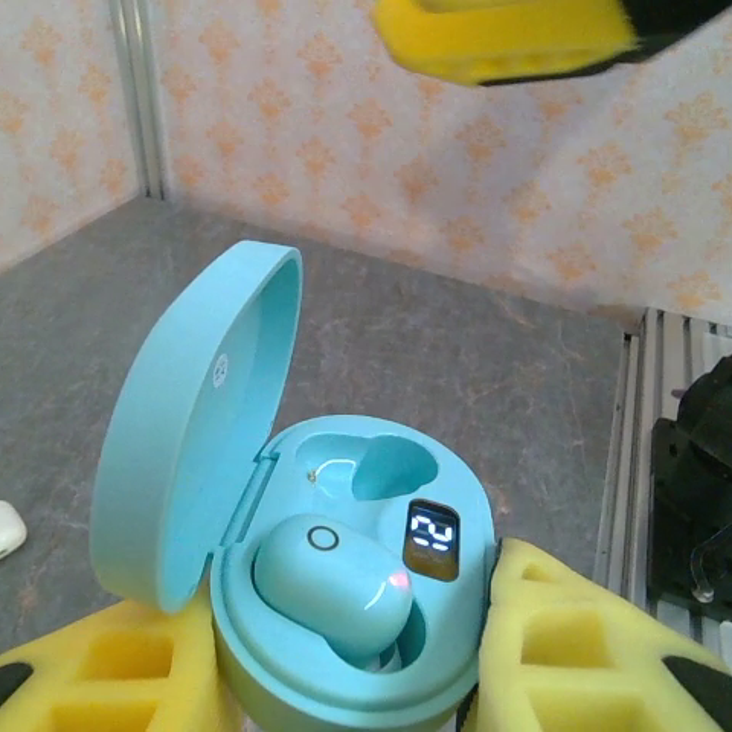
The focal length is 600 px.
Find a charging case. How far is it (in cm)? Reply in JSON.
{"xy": [314, 687], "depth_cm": 6.7}
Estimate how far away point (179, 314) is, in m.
0.067
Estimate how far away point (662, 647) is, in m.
0.062
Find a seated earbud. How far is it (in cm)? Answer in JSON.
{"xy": [330, 587], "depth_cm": 7.1}
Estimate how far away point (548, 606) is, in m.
0.070
